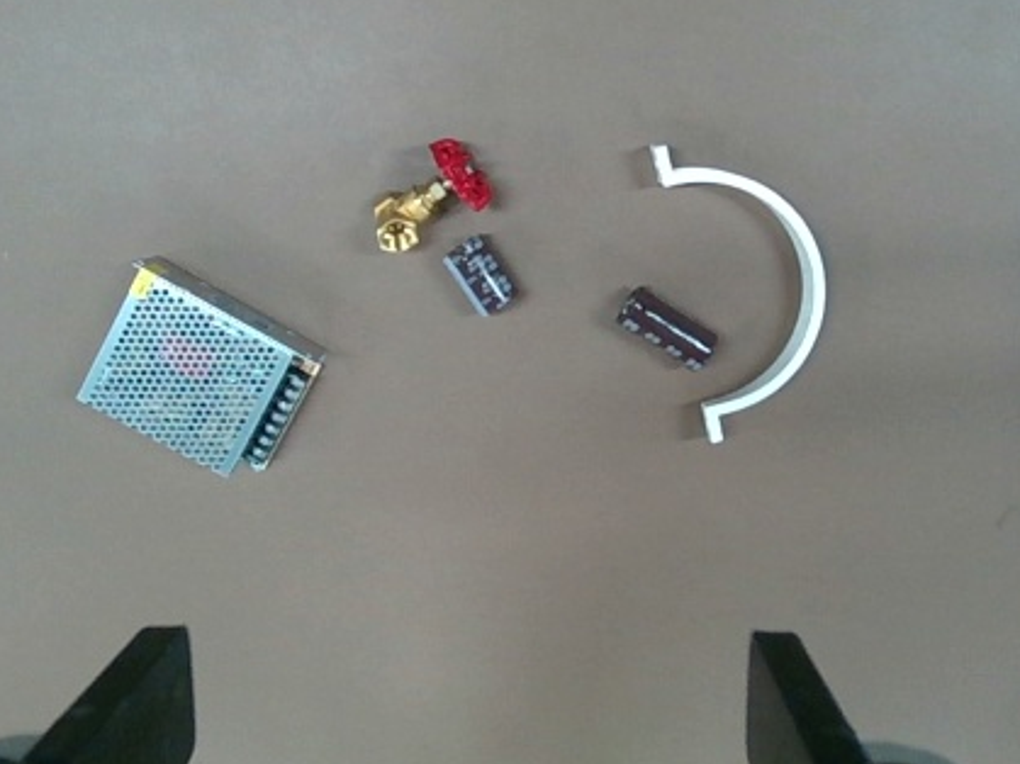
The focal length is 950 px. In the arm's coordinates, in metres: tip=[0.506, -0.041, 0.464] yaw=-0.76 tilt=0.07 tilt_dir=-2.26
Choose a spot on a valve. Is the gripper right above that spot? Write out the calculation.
Valve: pixel (405, 212)
Going straight down, the gripper lands at: (510, 307)
Error right in the picture ≈ -0.063 m
Error up in the picture ≈ 0.065 m
Picture right, in the arm's axes = (cos(yaw), sin(yaw)) = (cos(-0.76), sin(-0.76)) = (0.725, -0.689)
Picture up, in the arm's axes = (-sin(yaw), cos(yaw)) = (0.689, 0.725)
Move = error right · picture right + error up · picture up = -0.063 · (0.725, -0.689) + 0.065 · (0.689, 0.725) = (-0.001, 0.091) m
New position = tip + move = (0.506, -0.041) + (-0.001, 0.091) = (0.505, 0.050) m
Distance to move = √((-0.001)² + 0.091²) = 0.091 m
Lined up (within 0.02 m)? 0.091 ≥ 0.02, so no
